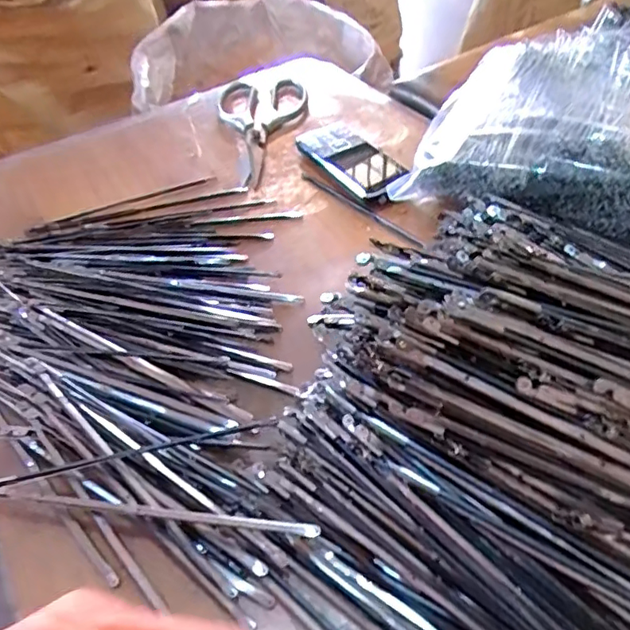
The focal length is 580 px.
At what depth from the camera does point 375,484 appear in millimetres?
290

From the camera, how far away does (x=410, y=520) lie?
27.6 cm

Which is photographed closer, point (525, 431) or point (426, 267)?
point (525, 431)

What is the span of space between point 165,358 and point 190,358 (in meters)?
0.016

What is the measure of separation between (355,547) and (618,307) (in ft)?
0.567

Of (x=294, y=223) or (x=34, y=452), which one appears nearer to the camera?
(x=34, y=452)

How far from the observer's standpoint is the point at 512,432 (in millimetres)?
264

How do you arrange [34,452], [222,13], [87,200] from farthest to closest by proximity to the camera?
[222,13], [87,200], [34,452]

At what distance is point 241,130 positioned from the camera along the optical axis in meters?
0.600

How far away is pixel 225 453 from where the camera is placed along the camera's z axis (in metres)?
0.328

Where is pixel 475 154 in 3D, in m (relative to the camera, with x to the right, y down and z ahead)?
(0.121, -0.121, 0.438)

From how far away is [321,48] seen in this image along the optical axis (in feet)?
3.126

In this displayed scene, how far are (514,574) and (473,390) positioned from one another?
8.0 centimetres

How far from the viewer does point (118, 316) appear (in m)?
0.406

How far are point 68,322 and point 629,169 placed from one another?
396 millimetres

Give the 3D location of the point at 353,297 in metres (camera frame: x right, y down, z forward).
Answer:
(0.020, -0.009, 0.303)

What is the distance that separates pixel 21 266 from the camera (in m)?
0.441

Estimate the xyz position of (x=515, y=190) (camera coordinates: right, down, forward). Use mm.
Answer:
(149, -92, 431)

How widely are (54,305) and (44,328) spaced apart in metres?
0.025

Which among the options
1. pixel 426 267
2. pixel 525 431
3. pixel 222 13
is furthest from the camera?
pixel 222 13

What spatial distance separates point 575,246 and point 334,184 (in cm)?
22.8

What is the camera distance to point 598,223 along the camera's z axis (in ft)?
1.399

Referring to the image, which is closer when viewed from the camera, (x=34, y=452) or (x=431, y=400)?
(x=431, y=400)
